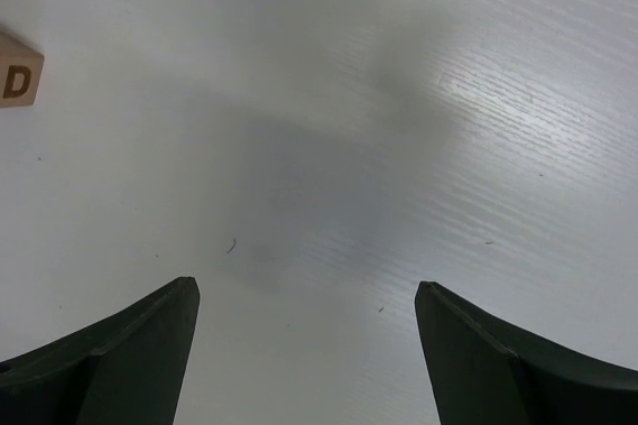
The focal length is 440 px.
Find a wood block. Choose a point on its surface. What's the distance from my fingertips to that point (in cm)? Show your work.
Where the fingertips would meet: pixel (302, 293), depth ≈ 14.9 cm
Wood block: pixel (19, 64), depth ≈ 22.5 cm
Forward = object depth − fingertip depth = 22.5 − 14.9 = 7.6 cm
Right of the fingertips ≈ -14.7 cm
Down from the fingertips ≈ -10.7 cm
Total distance = √(forward² + right² + down²) = √(7.6² + (-14.7)² + (-10.7)²) = 19.7 cm
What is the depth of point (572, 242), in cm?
21.2
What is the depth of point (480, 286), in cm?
22.9
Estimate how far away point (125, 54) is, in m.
0.227
